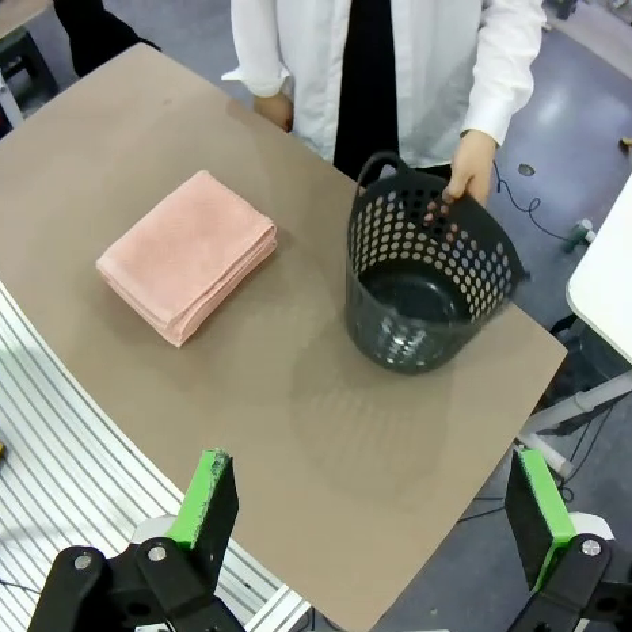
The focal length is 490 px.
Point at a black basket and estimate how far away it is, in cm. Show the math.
Pixel: (434, 267)
Endpoints: (361, 349), (457, 201)
Span in the image = √((457 − 361)² + (349 − 201)²) = 176 px
Actual span ≈ 25.8 cm
Distance from the camera = focal length × actual span / span in the image = 490 × 25.8 / 176 = 71.8 cm
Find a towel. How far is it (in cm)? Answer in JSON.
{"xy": [178, 263], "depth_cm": 72.0}
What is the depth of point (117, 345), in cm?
72.2
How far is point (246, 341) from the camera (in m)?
0.753
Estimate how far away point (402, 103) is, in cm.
76.1
